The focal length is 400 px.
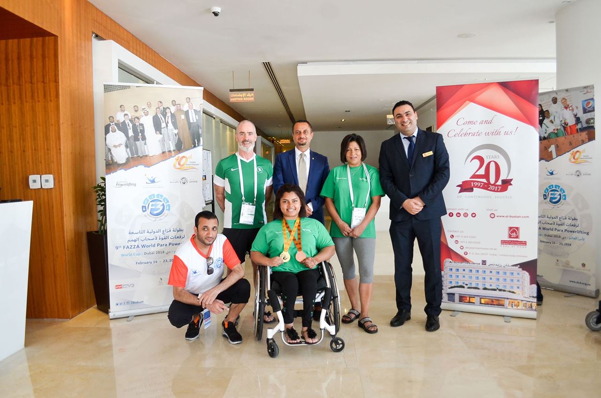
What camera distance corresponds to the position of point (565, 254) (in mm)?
4230

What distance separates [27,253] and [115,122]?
1266mm

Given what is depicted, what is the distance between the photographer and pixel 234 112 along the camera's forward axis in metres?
12.1

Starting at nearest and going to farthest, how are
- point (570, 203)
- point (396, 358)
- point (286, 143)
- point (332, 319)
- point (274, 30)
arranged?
point (396, 358) < point (332, 319) < point (570, 203) < point (274, 30) < point (286, 143)

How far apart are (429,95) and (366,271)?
6982 mm

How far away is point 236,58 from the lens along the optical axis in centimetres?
639

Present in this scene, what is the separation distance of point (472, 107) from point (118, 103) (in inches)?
121

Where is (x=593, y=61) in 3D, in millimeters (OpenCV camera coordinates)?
(2999, -1409, 4133)

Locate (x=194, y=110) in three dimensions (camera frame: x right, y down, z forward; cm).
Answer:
(-99, -82, 377)

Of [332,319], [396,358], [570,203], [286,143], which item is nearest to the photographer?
[396,358]

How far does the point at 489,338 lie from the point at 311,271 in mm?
1448

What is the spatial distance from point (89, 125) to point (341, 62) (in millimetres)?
4238

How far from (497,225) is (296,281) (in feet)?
6.19

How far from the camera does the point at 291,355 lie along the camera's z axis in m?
2.73

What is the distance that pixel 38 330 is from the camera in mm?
3307

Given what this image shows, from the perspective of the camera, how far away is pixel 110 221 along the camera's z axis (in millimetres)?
3514

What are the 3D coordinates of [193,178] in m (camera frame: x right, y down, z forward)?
(-1.00, -0.19, 3.76)

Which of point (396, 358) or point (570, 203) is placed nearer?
point (396, 358)

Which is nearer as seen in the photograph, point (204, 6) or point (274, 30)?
point (204, 6)

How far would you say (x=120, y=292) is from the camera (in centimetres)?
356

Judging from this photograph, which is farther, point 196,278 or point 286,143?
point 286,143

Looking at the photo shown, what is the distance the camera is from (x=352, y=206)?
3191 millimetres

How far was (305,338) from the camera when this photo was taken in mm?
2740
